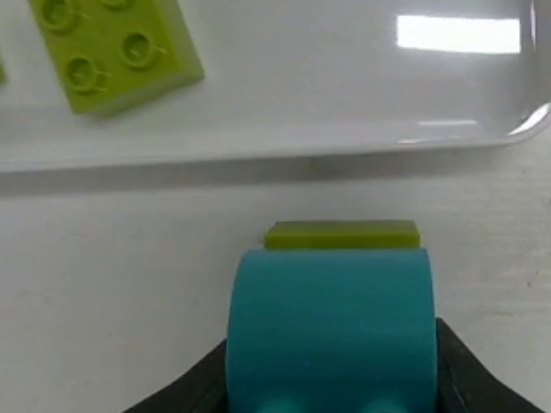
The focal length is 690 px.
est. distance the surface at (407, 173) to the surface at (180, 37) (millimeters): 70
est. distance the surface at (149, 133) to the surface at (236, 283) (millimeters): 97
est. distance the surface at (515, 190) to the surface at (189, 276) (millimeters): 96
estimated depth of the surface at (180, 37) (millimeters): 187
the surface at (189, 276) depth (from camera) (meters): 0.205
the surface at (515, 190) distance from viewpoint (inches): 7.2
